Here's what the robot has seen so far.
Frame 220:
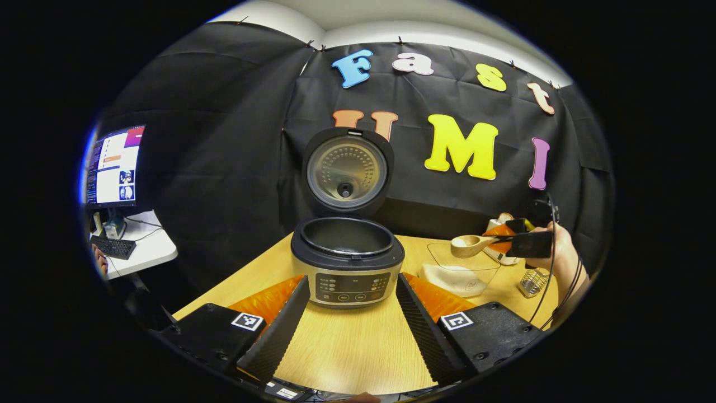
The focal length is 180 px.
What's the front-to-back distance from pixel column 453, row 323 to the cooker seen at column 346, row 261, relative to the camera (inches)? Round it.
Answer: 8 inches
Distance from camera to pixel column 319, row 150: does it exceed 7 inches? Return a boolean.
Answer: True
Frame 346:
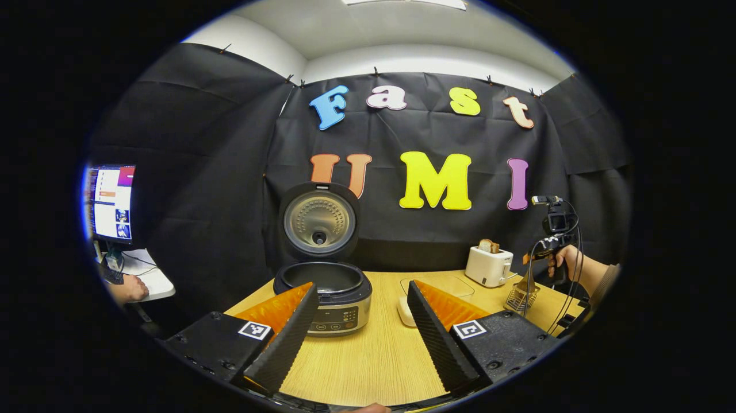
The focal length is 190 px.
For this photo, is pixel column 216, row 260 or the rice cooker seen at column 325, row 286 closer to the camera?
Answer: The rice cooker seen at column 325, row 286
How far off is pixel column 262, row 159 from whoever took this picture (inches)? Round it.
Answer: 34 inches
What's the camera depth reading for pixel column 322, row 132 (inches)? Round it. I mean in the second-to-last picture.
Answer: 14 inches
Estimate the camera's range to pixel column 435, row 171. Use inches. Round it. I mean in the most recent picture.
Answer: 30 inches
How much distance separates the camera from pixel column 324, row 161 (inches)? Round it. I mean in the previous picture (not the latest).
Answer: 15 inches
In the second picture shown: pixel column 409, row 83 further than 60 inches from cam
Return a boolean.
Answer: False
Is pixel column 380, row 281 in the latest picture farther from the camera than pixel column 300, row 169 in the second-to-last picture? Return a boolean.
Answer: False
